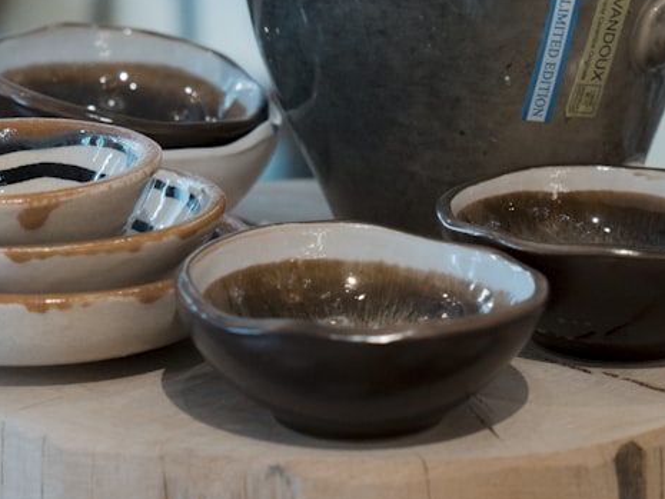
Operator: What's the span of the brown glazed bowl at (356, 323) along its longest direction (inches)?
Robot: around 3.1 in
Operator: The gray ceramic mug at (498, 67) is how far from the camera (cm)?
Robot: around 61.4 cm
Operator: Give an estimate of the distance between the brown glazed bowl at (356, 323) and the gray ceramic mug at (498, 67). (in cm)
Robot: around 8.5 cm
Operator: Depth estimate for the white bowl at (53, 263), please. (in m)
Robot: around 0.548 m
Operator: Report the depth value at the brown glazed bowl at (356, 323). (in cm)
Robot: around 56.8 cm
